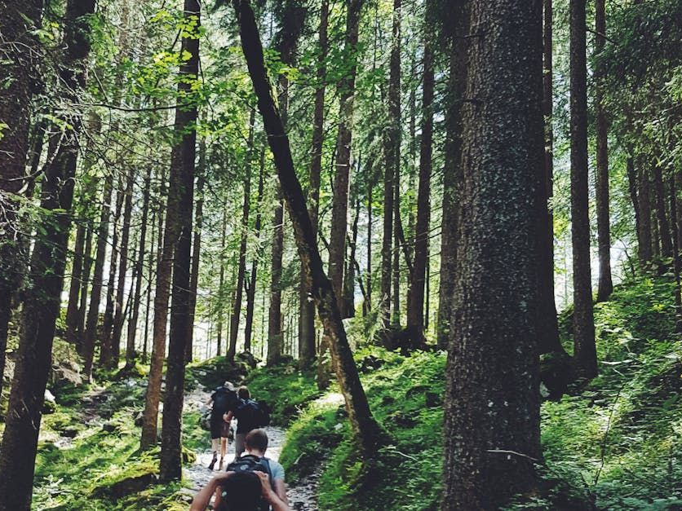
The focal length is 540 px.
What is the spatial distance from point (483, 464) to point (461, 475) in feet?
0.74

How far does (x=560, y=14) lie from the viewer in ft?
57.3

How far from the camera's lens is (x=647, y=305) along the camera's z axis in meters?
13.4

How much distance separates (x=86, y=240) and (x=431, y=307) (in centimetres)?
3048

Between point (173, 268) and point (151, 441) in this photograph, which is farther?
point (151, 441)

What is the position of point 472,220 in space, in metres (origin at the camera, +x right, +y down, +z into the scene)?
(1.19, -0.32, 5.07)

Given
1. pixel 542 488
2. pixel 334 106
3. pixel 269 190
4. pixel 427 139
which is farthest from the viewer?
pixel 334 106

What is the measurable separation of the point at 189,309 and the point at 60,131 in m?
5.54

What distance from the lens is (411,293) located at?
17.0 m

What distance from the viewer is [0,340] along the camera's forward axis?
557 cm

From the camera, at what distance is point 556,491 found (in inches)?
185

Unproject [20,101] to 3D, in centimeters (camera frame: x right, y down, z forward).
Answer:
(-370, -178, 588)

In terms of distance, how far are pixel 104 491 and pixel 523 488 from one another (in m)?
8.39

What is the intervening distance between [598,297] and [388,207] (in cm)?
818

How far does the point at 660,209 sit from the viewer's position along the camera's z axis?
58.4 ft

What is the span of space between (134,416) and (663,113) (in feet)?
53.8

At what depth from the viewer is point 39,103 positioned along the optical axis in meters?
6.16

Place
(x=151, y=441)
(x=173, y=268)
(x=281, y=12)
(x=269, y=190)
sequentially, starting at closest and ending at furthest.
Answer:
(x=281, y=12), (x=173, y=268), (x=151, y=441), (x=269, y=190)

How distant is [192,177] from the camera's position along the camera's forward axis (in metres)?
10.6

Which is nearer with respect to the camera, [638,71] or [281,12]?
[281,12]

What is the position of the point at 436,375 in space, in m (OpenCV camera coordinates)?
(2.17, 2.78, 12.75)

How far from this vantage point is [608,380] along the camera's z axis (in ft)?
31.6

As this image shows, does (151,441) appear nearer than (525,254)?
No
